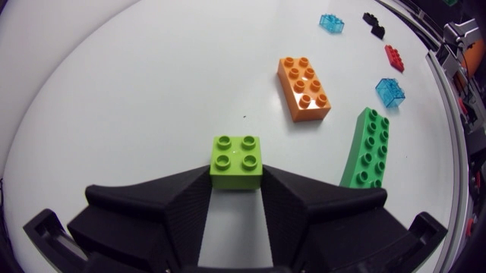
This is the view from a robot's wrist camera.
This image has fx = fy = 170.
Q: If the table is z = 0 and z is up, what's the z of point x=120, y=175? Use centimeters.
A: 0.0
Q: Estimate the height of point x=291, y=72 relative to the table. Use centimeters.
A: 2.2
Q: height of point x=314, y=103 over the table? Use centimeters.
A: 1.9
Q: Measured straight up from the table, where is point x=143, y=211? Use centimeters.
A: 8.5
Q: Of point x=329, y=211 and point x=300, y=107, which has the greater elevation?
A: point x=329, y=211
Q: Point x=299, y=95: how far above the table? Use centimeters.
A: 1.9
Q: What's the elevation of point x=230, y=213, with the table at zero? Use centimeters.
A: 0.0
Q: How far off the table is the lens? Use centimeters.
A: 12.7
